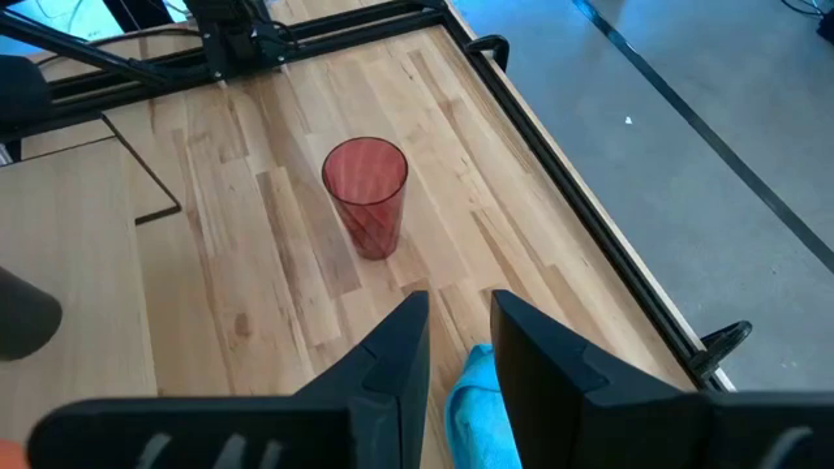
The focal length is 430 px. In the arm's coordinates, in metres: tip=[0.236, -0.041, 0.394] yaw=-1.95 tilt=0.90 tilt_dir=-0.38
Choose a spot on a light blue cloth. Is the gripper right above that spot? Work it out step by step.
Light blue cloth: at (478, 434)
Where the gripper would land: (433, 446)
Error right in the picture: about 0.046 m
Error up in the picture: about 0.007 m
Picture right, in the arm's axes = (cos(yaw), sin(yaw)) = (cos(-1.95), sin(-1.95)) = (-0.370, -0.929)
Picture up, in the arm's axes = (-sin(yaw), cos(yaw)) = (0.929, -0.370)
Move = error right * picture right + error up * picture up = 0.046 * (-0.370, -0.929) + 0.007 * (0.929, -0.370) = (-0.011, -0.045) m
Goal = tip + move = (0.236, -0.041) + (-0.011, -0.045) = (0.225, -0.086) m
Distance to move = sqrt((-0.011)^2 + (-0.045)^2) = 0.046 m
Lined up (within 0.02 m)? 0.046 >= 0.02, so no
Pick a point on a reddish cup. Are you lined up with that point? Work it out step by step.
Reddish cup: at (366, 164)
Where the gripper would land: (433, 446)
Error right in the picture: about -0.077 m
Error up in the picture: about 0.278 m
Picture right, in the arm's axes = (cos(yaw), sin(yaw)) = (cos(-1.95), sin(-1.95)) = (-0.370, -0.929)
Picture up, in the arm's axes = (-sin(yaw), cos(yaw)) = (0.929, -0.370)
Move = error right * picture right + error up * picture up = -0.077 * (-0.370, -0.929) + 0.278 * (0.929, -0.370) = (0.287, -0.031) m
Goal = tip + move = (0.236, -0.041) + (0.287, -0.031) = (0.523, -0.072) m
Distance to move = sqrt(0.287^2 + (-0.031)^2) = 0.289 m
Lined up (within 0.02 m)? 0.289 >= 0.02, so no
